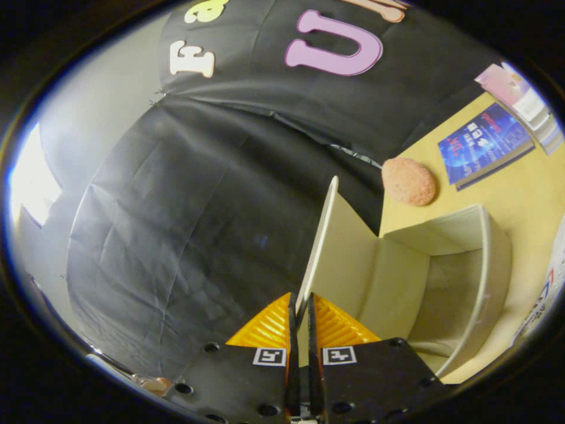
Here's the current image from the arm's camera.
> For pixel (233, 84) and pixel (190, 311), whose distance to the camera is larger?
Pixel (233, 84)
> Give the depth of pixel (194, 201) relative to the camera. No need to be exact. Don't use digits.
Sixty-seven centimetres
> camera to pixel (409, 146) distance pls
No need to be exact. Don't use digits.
Sixty-four centimetres
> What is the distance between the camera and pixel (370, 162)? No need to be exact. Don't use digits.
Eighty-one centimetres
